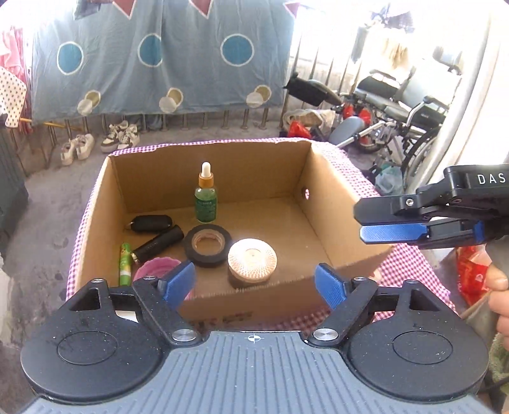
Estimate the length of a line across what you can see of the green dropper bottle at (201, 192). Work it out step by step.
Actual size ≈ 3.0 cm
Edges: (194, 193), (216, 192)
Size in the image = √((216 − 194)² + (193 − 192)²) = 22 px
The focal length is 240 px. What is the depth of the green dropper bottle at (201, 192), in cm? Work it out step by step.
Depth = focal length × actual size / size in the image = 240 × 3.0 / 22 = 32.7 cm
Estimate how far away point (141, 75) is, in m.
1.126
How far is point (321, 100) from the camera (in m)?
1.096
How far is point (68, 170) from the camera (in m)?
1.056
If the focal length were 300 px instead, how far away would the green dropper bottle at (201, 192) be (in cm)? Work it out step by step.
Depth = focal length × actual size / size in the image = 300 × 3.0 / 22 = 40.9 cm
